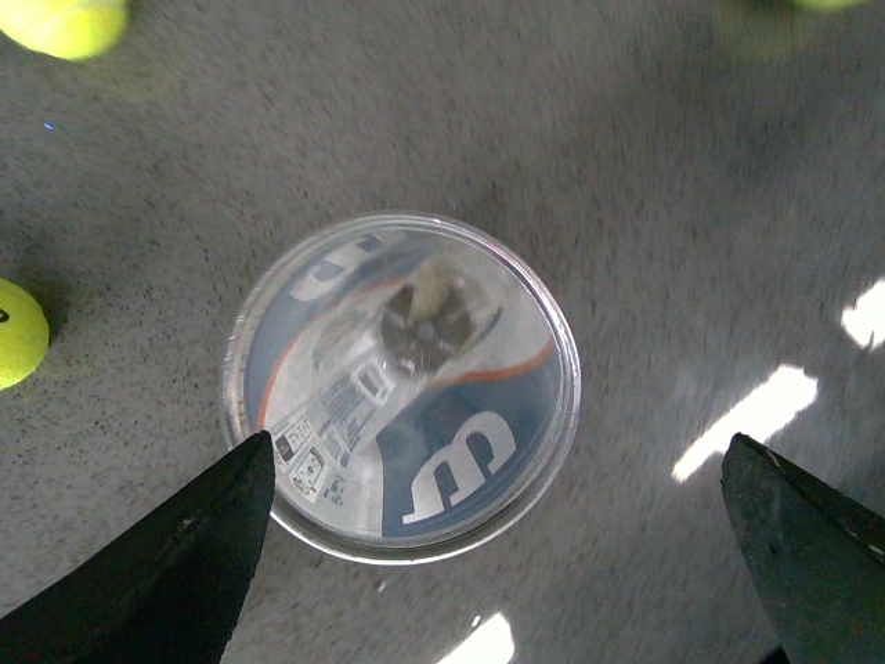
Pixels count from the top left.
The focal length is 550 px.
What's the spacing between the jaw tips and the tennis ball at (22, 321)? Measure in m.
0.306m
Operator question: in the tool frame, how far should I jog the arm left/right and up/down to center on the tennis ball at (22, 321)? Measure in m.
left by 0.235m and down by 0.069m
